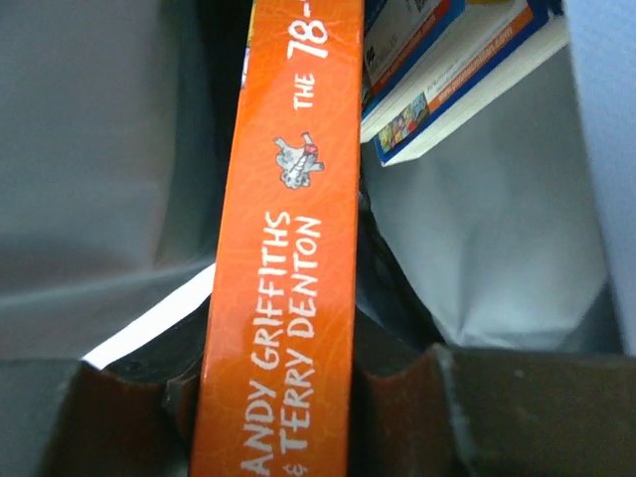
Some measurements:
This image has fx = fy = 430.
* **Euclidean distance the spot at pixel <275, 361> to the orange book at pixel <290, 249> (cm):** 2
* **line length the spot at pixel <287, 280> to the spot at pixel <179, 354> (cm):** 3
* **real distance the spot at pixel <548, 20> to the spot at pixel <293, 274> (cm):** 14
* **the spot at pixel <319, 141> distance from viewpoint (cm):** 9
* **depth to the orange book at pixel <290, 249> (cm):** 8
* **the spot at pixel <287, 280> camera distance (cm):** 8
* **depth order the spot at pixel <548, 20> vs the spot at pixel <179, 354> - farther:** spot at pixel <548, 20>
